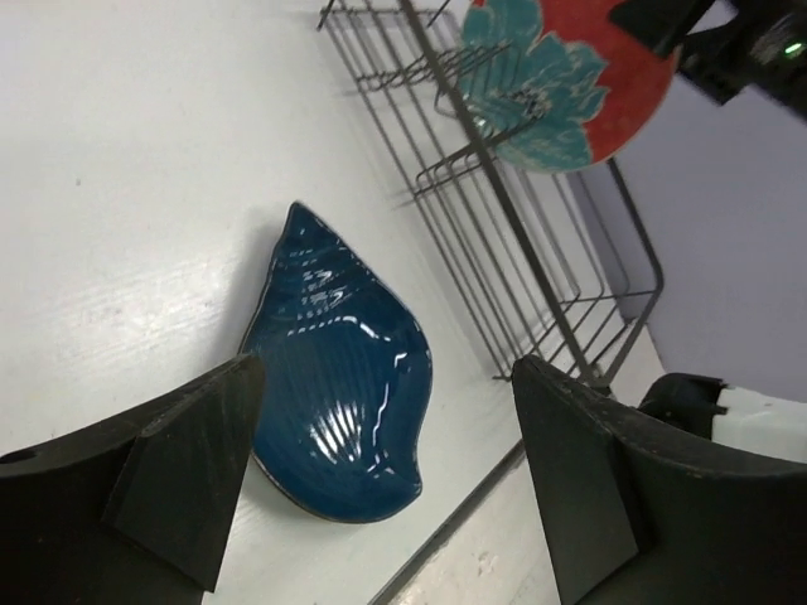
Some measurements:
If a printed copy of the photo were rotated by 180 degrees twice, where would the rack at (531, 252) be, right or left? -> right
To move the rack at (531, 252) toward the middle of the image, do I slide it right or left? -> left
